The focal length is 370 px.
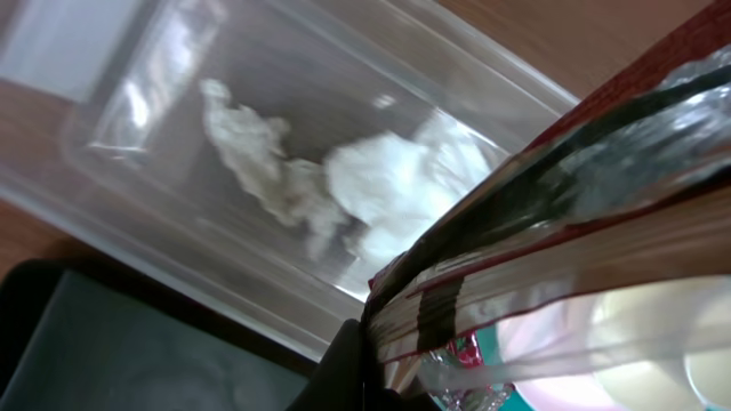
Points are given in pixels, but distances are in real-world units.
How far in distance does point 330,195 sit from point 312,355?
0.425ft

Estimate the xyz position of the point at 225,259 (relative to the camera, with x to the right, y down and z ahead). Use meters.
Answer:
(-0.108, 0.041, 0.284)

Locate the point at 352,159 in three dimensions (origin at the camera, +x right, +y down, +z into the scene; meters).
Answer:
(-0.010, -0.032, 0.249)

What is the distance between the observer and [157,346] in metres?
0.286

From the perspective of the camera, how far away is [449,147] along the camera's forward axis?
0.267 meters

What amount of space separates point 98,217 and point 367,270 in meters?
0.205

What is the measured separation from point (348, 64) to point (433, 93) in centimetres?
6.8

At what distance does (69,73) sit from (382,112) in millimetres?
202

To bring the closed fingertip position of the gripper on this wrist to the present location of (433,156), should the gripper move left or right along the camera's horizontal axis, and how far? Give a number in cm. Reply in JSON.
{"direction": "right", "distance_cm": 4.8}

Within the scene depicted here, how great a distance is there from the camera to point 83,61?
23.0 centimetres

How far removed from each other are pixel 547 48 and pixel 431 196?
0.156 m

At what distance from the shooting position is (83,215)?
0.899 feet

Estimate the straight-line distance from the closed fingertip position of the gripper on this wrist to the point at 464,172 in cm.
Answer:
19.3

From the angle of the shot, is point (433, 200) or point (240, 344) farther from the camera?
point (240, 344)

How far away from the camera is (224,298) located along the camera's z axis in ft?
0.938

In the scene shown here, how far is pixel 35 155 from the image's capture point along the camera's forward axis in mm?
268

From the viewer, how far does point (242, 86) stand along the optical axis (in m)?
0.275

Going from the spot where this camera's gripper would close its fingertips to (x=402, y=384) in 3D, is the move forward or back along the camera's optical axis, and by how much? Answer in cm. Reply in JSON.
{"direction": "back", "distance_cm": 3.3}

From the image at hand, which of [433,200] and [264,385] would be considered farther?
[264,385]

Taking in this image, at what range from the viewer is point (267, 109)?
277mm

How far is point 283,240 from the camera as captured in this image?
284 millimetres

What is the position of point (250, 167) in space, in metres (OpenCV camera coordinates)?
(-0.081, -0.028, 0.259)

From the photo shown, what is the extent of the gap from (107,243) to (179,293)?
0.213ft

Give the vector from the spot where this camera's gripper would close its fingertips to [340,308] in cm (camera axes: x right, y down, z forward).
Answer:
(-1.9, 4.6, 19.6)
